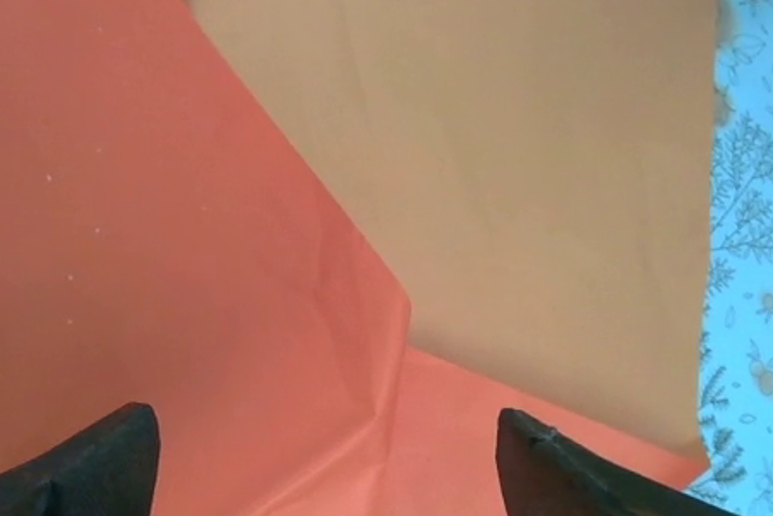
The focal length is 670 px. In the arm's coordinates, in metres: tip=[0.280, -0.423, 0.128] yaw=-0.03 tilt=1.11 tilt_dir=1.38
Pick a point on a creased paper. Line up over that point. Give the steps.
Creased paper: pixel (292, 266)
Where the gripper would land: (236, 446)
Error right in the picture ≈ 0.020 m
Error up in the picture ≈ 0.072 m
Picture right, in the arm's axes = (cos(yaw), sin(yaw)) = (cos(-0.03), sin(-0.03)) = (1.000, -0.030)
Picture up, in the arm's axes = (-sin(yaw), cos(yaw)) = (0.030, 1.000)
Move = error right × picture right + error up × picture up = 0.020 × (1.000, -0.030) + 0.072 × (0.030, 1.000) = (0.022, 0.071) m
Goal = tip + move = (0.280, -0.423) + (0.022, 0.071) = (0.302, -0.352) m
Length of the move = √(0.022² + 0.071²) = 0.074 m
Already lined up (within 0.02 m)? 0.074 ≥ 0.02, so no
